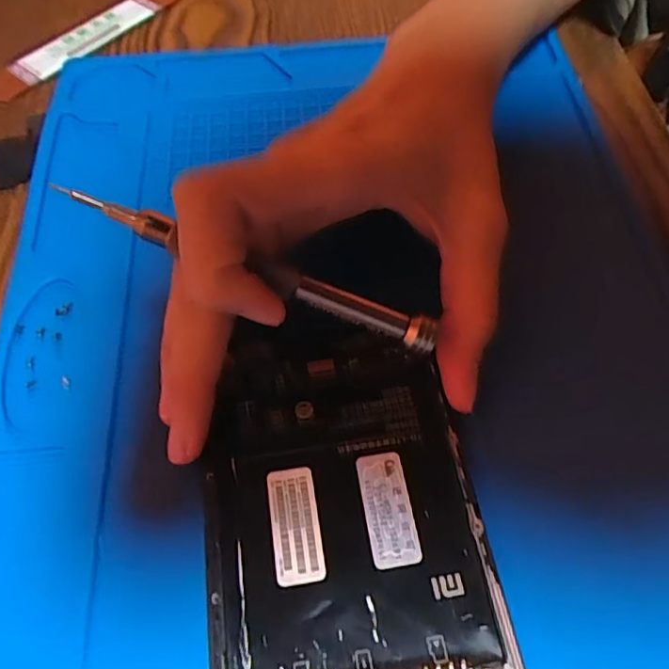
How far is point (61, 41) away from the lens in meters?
0.283

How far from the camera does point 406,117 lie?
0.586 ft

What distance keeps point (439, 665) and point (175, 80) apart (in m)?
0.249

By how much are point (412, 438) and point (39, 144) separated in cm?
19.8

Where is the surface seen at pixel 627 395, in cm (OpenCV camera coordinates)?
(9.4, 2.0, 18.3)

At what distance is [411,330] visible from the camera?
15.8cm

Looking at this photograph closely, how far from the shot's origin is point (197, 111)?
252 mm

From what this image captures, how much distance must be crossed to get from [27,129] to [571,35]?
0.254 meters

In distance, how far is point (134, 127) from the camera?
249 mm

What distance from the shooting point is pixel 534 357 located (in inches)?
7.59

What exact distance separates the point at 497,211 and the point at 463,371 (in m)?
0.049

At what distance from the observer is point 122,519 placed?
0.163 meters

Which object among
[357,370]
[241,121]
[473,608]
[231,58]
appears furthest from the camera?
[231,58]

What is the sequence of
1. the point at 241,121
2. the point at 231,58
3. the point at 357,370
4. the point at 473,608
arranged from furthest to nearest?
the point at 231,58, the point at 241,121, the point at 357,370, the point at 473,608

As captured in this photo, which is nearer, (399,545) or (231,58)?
(399,545)

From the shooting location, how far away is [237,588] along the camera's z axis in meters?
0.146

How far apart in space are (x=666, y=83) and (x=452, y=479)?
0.714 m

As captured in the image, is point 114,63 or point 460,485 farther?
point 114,63

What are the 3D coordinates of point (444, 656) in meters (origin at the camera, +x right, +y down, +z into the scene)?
(0.026, 0.076, 0.135)

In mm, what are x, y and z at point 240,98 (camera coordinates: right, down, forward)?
(-41, -103, 255)

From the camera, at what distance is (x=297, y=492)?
0.522ft

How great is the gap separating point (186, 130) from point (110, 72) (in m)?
0.053

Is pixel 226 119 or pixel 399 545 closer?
pixel 399 545
